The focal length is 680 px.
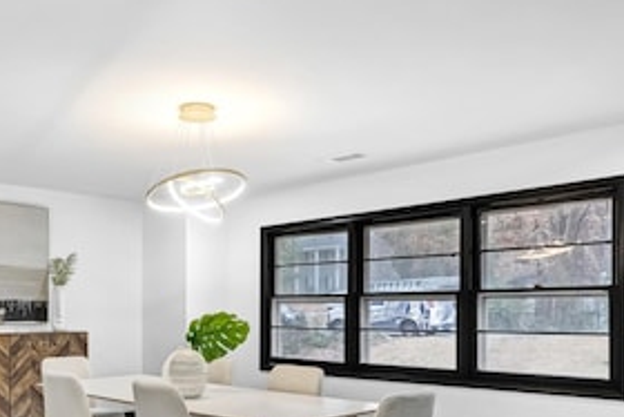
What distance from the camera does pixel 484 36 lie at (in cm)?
335

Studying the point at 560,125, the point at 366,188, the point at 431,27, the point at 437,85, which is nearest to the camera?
the point at 431,27

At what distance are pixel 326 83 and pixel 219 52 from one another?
29.2 inches

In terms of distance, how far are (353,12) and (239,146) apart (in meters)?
2.24

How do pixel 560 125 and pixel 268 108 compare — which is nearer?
pixel 268 108

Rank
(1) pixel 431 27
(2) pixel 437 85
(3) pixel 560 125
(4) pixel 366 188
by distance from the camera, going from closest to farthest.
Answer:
1. (1) pixel 431 27
2. (2) pixel 437 85
3. (3) pixel 560 125
4. (4) pixel 366 188

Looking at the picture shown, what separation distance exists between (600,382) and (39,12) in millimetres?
4260

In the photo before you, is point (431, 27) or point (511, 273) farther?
point (511, 273)

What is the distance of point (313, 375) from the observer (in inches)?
173

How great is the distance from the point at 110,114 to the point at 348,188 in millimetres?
2779

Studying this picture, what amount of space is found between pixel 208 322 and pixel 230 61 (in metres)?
1.46

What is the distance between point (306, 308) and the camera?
6729 millimetres

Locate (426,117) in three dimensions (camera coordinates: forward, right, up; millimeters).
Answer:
(4598, 686, 549)

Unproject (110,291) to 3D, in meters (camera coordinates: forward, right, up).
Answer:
(7.03, -2.15, -0.87)

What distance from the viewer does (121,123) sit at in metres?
4.33

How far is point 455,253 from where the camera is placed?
579 cm

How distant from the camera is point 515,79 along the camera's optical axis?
3.96 m

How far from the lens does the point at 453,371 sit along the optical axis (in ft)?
18.6

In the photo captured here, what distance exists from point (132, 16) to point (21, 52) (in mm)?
698

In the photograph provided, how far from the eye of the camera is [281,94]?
13.0 ft

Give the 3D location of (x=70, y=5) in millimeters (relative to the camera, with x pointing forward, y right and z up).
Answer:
(2714, -962, 798)

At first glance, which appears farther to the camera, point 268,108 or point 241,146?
point 241,146

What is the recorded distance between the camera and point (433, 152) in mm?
5597
